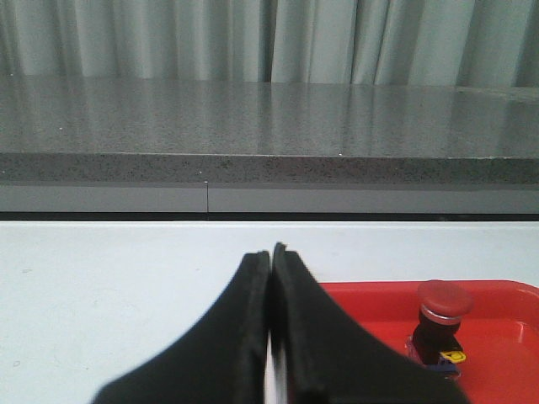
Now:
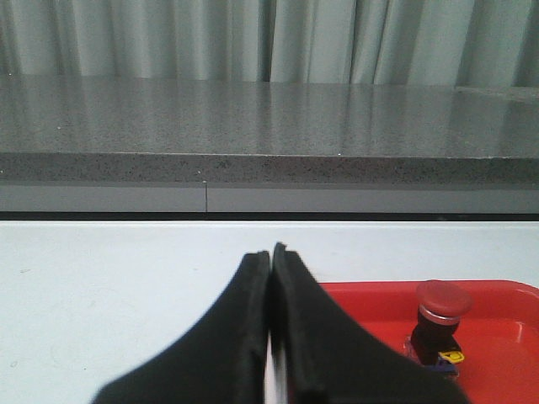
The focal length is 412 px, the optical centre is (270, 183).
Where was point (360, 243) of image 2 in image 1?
[362, 243]
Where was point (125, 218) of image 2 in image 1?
[126, 218]
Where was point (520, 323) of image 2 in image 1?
[521, 323]
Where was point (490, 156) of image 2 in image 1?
[491, 157]
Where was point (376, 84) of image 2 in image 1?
[377, 84]
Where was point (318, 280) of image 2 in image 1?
[319, 280]
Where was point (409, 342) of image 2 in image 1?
[411, 341]
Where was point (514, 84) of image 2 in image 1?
[514, 84]
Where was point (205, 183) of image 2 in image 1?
[206, 183]
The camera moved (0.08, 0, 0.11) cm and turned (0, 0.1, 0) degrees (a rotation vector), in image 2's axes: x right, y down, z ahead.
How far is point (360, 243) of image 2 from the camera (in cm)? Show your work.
In image 1: (362, 243)
Lens distortion: small
Without the rotation = (362, 243) rotated by (0, -0.1, 0) degrees = (361, 243)
Disparity in x = 361 - 360 = 1 px, too small to triangulate
Estimated depth ~ 52.8 cm
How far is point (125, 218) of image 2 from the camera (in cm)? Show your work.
In image 1: (126, 218)
Lens distortion: small
Without the rotation = (126, 218) rotated by (0, -0.1, 0) degrees = (125, 218)
Disparity in x = 125 - 125 = 0 px, too small to triangulate
Estimated depth ~ 57.6 cm
